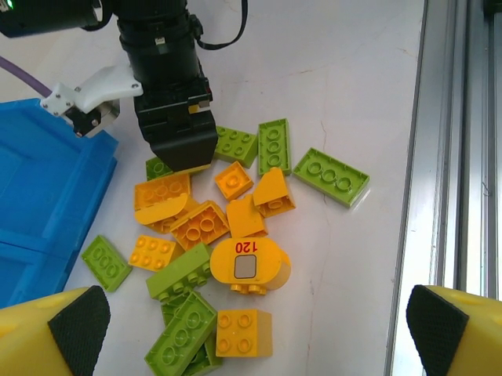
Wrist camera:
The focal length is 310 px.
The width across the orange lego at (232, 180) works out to 3.2cm.
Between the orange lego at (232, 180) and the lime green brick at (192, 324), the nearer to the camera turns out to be the lime green brick.
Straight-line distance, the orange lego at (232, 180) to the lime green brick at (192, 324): 14.3cm.
